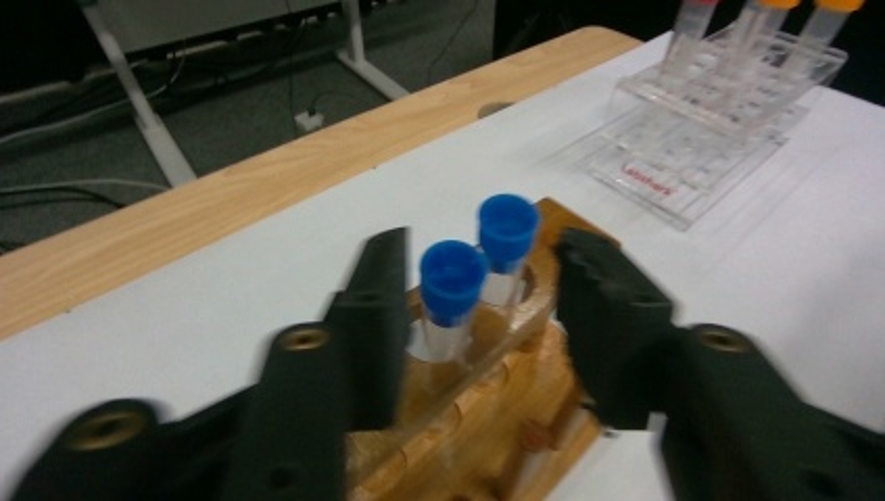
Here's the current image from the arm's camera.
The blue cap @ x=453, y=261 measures 0.5 inches across.
